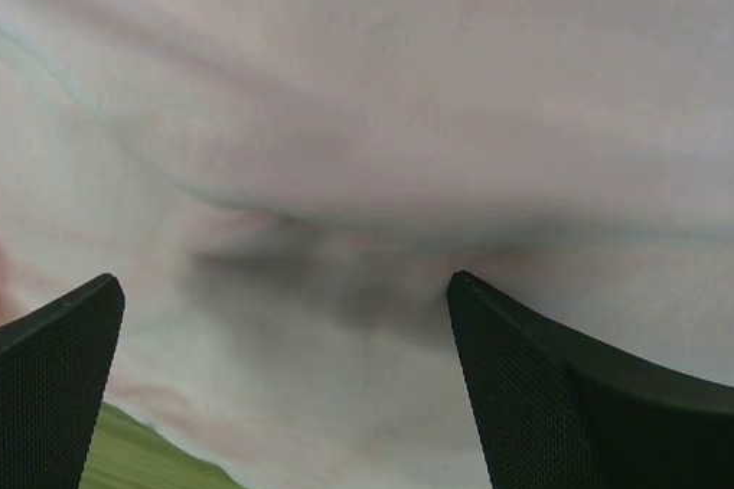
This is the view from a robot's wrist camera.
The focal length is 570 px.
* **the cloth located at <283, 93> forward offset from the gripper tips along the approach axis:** 4 cm
